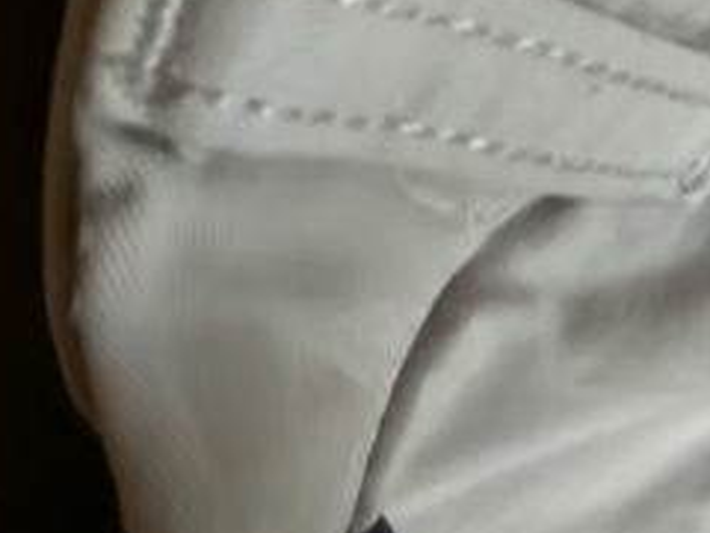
Camera distance of pixel [303, 7]?
Options: 8.3 cm | 32.9 cm | 65.4 cm | 16.5 cm
Answer: 8.3 cm
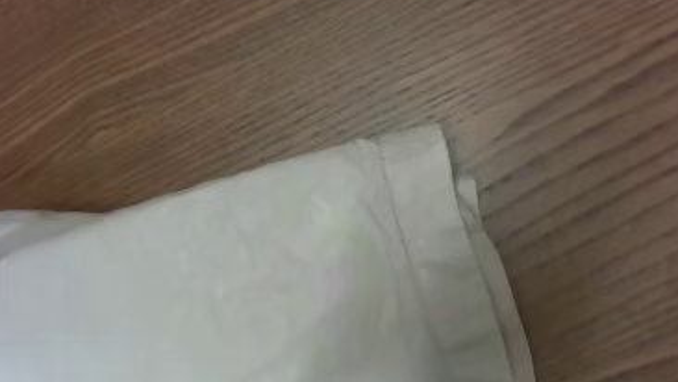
Camera distance of pixel [575, 25]?
Options: 27.1 cm | 56.8 cm
Answer: 27.1 cm
